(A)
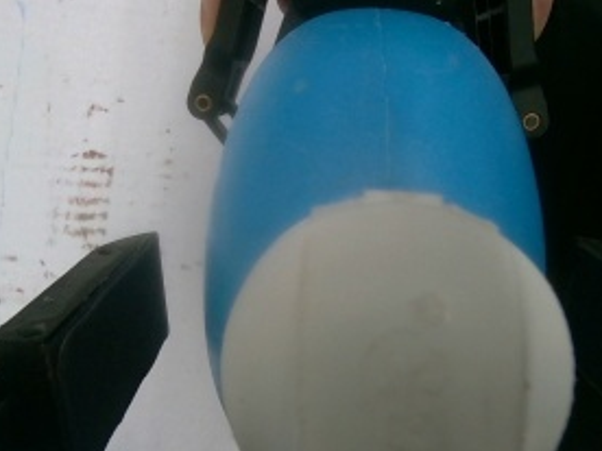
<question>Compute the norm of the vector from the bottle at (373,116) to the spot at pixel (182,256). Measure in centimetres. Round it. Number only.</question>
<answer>30</answer>
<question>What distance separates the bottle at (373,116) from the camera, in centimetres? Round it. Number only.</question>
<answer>7</answer>
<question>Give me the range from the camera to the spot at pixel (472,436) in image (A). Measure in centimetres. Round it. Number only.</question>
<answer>5</answer>
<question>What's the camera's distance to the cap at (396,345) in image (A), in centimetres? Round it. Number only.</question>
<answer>5</answer>
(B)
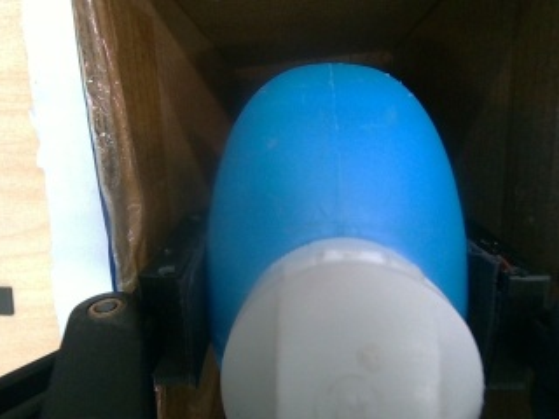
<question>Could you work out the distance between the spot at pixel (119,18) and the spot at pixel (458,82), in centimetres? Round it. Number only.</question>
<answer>9</answer>
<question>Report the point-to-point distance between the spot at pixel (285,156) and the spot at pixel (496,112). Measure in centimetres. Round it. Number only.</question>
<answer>7</answer>
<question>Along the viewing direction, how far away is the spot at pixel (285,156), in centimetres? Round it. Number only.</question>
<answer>7</answer>
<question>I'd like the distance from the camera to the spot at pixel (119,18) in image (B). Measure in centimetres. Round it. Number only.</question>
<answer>8</answer>
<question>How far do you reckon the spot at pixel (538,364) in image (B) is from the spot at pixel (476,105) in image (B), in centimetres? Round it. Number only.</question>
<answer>8</answer>
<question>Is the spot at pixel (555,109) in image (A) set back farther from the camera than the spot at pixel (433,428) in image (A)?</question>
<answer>Yes</answer>
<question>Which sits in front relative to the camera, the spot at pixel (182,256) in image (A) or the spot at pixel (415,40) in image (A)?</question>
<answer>spot at pixel (415,40) in image (A)</answer>
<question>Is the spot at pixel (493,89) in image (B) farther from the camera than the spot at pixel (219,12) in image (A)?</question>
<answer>No</answer>
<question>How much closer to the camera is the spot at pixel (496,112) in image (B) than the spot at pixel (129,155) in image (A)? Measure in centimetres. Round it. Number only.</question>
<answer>24</answer>
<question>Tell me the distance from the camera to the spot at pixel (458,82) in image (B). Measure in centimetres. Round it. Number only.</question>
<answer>11</answer>
